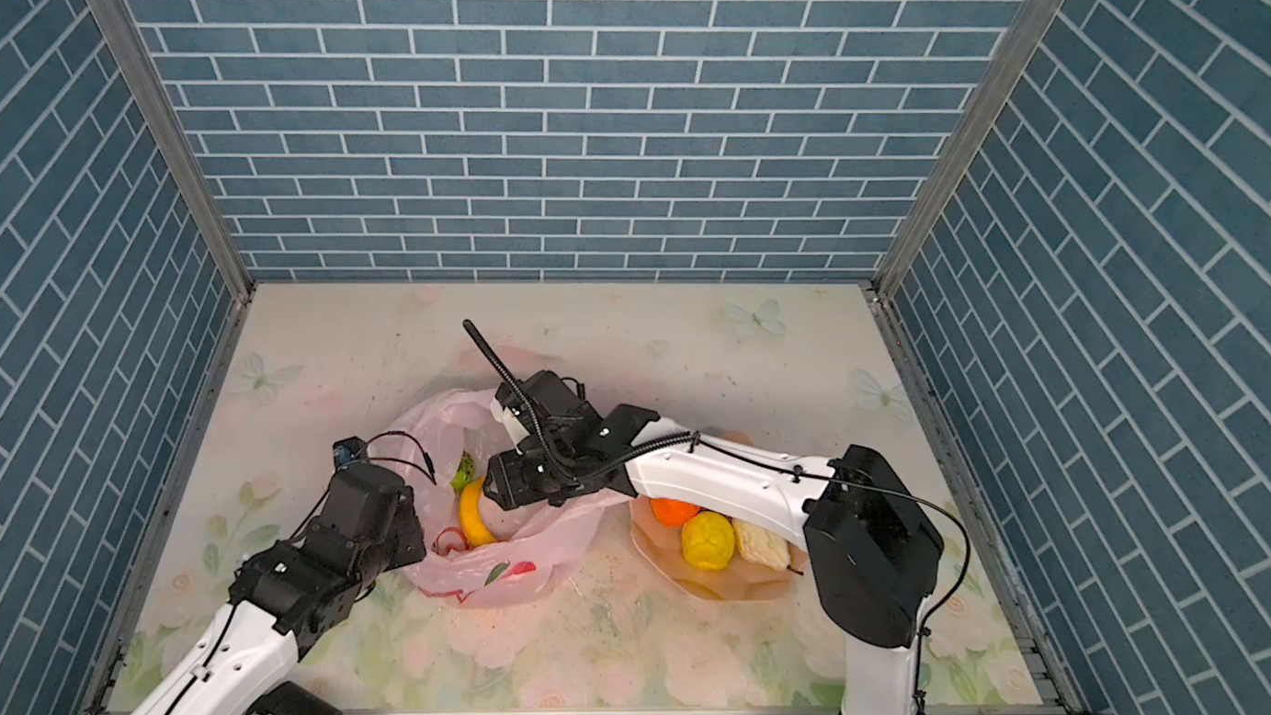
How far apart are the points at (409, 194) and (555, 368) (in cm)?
37.7
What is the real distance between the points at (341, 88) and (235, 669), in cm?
78.2
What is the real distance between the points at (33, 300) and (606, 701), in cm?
79.8
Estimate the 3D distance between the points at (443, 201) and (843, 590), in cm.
85.6
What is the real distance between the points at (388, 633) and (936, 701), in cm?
66.5
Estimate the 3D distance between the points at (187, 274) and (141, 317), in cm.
15.1
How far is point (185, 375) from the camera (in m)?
1.094
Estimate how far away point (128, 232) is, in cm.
93.4
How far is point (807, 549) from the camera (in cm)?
49.3
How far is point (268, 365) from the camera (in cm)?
112.2
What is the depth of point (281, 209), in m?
1.142
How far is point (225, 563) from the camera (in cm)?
90.4
